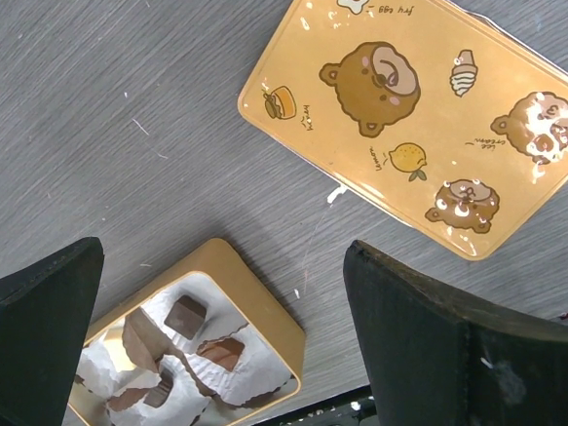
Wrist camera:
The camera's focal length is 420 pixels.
**Distance between end-effector fingertips and the box at pixel [225, 352]? Answer in millimetres. Just the number.**
210

**Distance between end-effector fingertips and the bear-print lid at pixel [397, 90]? Answer in millimetres. Just the number.**
164

